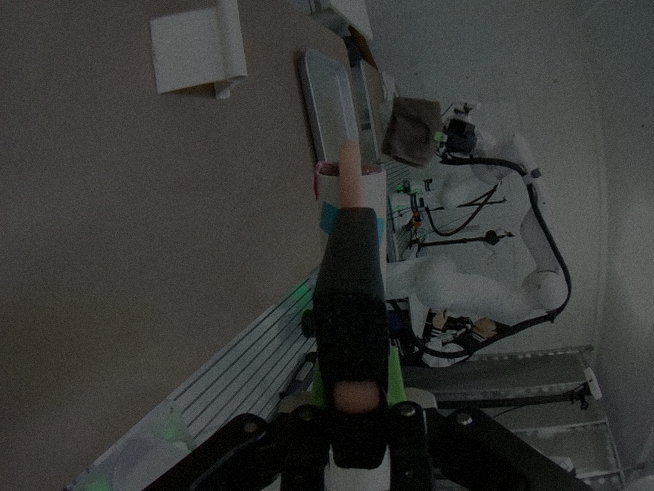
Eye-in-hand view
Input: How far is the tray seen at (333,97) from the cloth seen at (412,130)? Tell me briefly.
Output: Just about 10.2 inches.
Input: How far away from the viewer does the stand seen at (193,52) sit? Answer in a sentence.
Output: It's roughly 14.6 inches from the lens.
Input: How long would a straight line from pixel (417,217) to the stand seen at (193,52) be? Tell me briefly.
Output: 82.5 inches
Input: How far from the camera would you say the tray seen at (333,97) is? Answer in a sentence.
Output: It's 36.2 inches away.
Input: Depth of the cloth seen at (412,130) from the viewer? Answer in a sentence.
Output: I'd say 31.6 inches.
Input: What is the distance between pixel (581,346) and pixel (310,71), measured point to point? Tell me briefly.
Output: 165.6 inches or so.
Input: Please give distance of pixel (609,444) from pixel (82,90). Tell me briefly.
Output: Estimated: 142.9 inches.
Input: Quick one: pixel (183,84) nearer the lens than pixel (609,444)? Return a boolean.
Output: True
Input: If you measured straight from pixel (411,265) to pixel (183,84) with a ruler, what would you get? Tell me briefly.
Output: 32.5 inches or so.
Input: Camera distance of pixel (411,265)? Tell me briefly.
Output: Roughly 41.8 inches.
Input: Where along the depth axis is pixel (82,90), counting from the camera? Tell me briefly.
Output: 10.9 inches.
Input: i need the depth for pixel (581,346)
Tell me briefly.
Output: Roughly 138.5 inches.
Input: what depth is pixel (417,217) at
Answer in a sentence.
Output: It's roughly 92.2 inches from the lens.
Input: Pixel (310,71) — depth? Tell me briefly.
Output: Roughly 31.0 inches.
